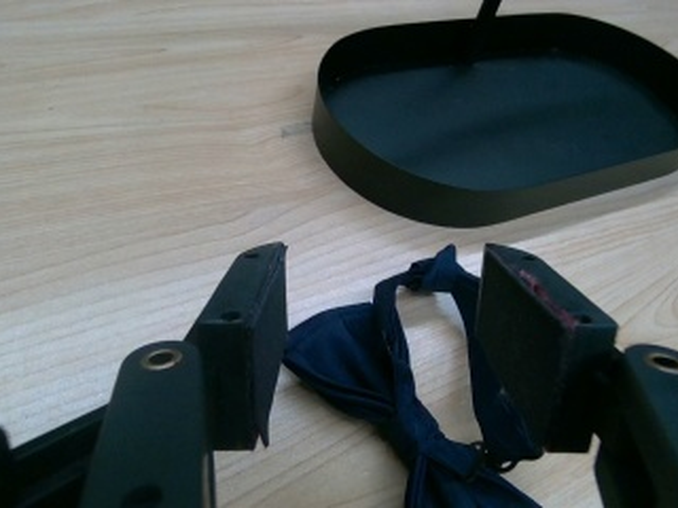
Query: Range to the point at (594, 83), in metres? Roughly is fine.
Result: Roughly 0.37 metres.
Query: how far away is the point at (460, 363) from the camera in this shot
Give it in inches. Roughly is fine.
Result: Maybe 8 inches.
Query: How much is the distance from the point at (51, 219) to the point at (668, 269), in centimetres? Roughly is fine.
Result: That's roughly 32 centimetres.
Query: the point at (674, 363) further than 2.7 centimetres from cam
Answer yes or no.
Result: Yes.
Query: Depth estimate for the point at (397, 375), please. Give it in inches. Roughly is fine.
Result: Maybe 7 inches.
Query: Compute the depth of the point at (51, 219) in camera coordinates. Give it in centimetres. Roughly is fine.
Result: 21 centimetres or so.
